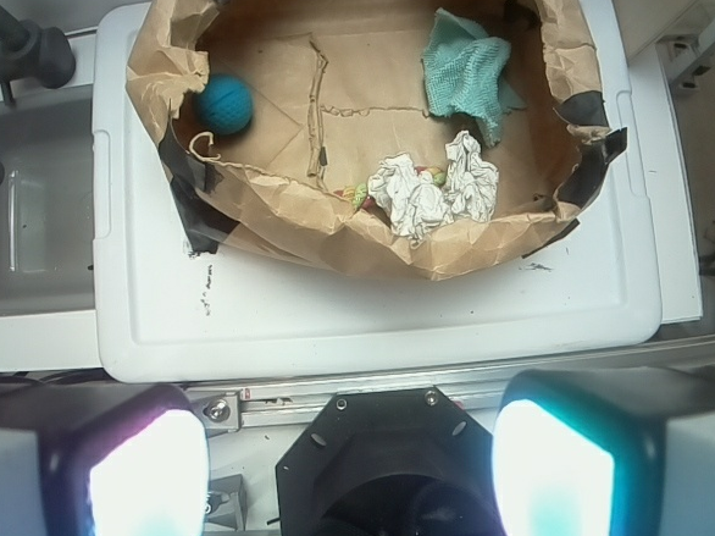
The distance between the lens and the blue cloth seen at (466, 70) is 10.8 in.
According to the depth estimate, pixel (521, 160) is 11.3 in from the camera.
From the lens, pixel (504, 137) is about 11.4 in away.
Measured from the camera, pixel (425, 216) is 10.1 in away.
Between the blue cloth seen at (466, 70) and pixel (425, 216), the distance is 4.3 in.
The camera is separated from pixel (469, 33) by 11.1 in.
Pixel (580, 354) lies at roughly 12.0 in from the camera.
